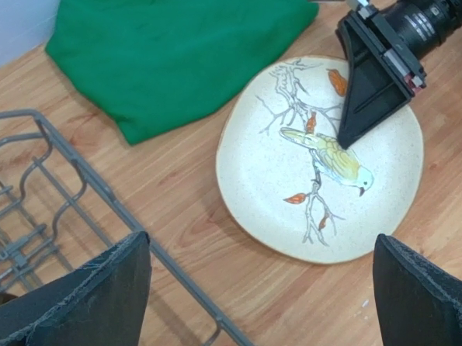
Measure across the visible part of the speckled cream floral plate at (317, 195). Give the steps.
Actual size ≈ 21.0 cm
Opposite edges: (236, 102), (399, 223)
Apparent size = √((399 - 236)² + (223 - 102)²) = 203 px
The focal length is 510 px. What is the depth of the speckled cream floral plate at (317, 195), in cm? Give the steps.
Depth = focal length · actual size / apparent size = 510 · 21.0 / 203 = 52.8 cm
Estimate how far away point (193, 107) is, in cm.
56.2
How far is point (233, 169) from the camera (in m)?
0.510
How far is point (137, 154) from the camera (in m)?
0.545
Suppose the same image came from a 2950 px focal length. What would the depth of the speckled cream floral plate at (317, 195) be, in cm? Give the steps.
Depth = focal length · actual size / apparent size = 2950 · 21.0 / 203 = 305.2 cm
